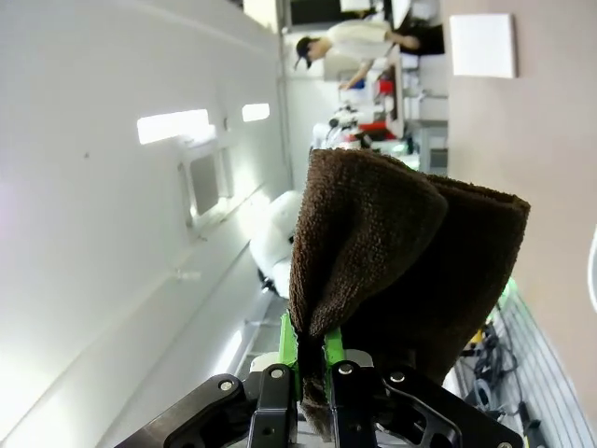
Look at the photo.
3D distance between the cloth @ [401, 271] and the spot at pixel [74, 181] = 6 ft
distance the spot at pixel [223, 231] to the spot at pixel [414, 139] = 7 ft
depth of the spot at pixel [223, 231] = 11 ft
